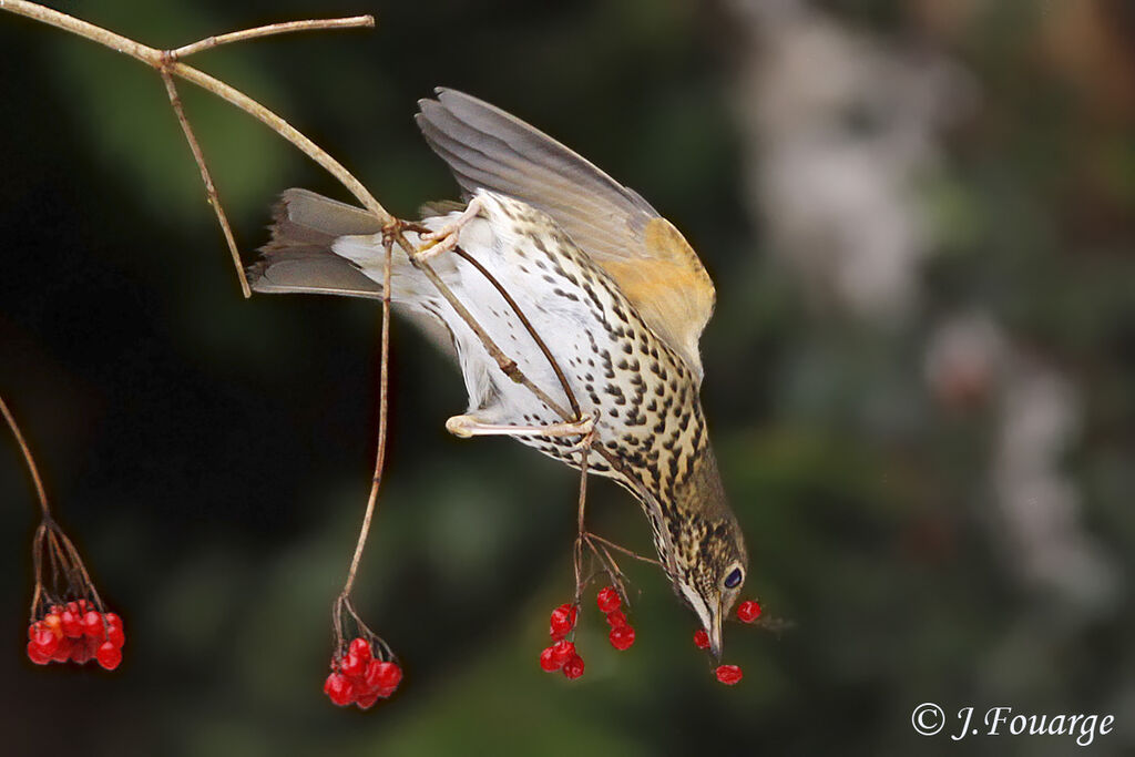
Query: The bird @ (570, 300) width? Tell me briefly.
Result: 10.0 cm, roughly.
